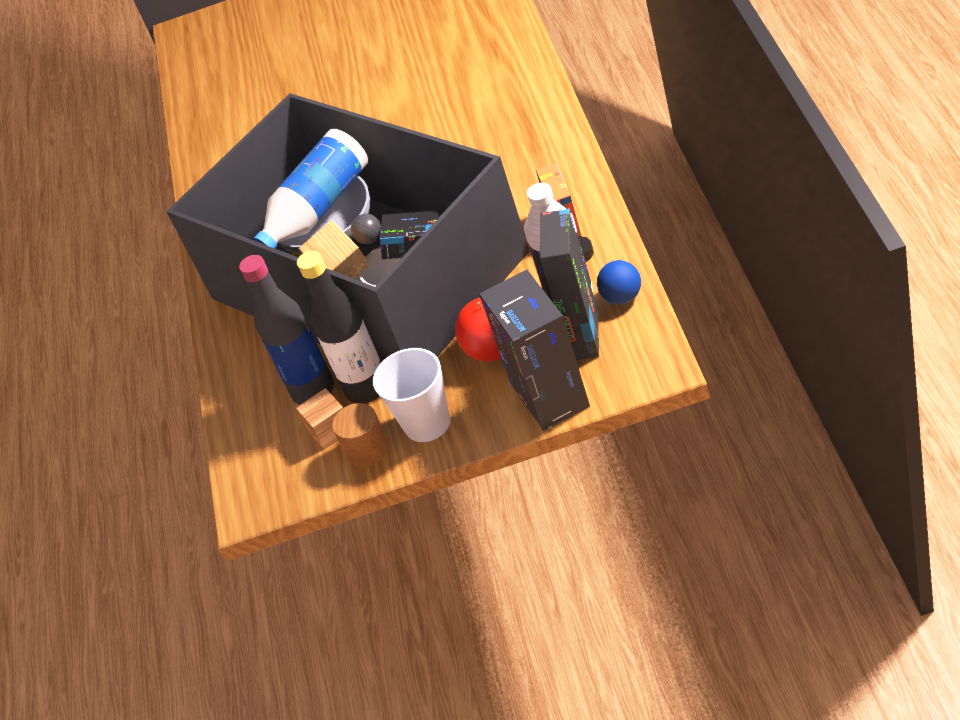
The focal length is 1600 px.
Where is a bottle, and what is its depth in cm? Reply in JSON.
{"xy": [340, 331], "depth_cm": 195.1}
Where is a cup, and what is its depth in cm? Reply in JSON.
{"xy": [409, 382], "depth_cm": 198.4}
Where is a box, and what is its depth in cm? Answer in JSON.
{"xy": [535, 349], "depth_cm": 184.6}
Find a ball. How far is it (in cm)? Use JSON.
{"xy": [365, 228], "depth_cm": 207.1}
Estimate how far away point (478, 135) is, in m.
2.357
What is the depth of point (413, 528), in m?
2.711
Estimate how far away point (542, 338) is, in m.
1.840
